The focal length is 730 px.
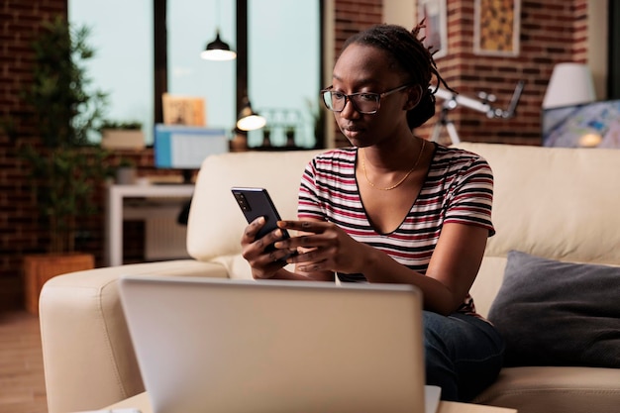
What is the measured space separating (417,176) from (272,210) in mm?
448

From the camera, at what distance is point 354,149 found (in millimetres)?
1600

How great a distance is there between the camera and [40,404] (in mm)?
2594

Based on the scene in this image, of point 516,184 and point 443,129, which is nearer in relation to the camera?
point 516,184

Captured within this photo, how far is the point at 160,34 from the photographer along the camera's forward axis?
580 centimetres

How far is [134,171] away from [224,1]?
1.80 m

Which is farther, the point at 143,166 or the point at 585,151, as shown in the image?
the point at 143,166

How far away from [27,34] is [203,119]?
138 cm

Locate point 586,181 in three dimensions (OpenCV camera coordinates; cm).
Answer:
(72, -6, 189)

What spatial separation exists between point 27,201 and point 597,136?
3918 mm

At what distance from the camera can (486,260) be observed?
191 cm

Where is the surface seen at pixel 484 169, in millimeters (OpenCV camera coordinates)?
(343, -72, 1438)

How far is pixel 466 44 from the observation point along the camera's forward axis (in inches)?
197

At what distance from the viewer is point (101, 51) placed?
18.5ft

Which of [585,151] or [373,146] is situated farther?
[585,151]

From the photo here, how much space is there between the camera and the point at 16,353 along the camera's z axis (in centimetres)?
333

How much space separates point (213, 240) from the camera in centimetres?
211

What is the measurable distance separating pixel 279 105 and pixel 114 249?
213 cm

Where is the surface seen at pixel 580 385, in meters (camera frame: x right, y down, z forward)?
(0.53, 0.35, 1.44)

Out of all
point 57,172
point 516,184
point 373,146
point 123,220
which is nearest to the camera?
point 373,146

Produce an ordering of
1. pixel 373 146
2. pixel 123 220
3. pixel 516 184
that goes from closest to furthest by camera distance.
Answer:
pixel 373 146
pixel 516 184
pixel 123 220

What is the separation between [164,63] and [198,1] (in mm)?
598

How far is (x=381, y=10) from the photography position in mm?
6301
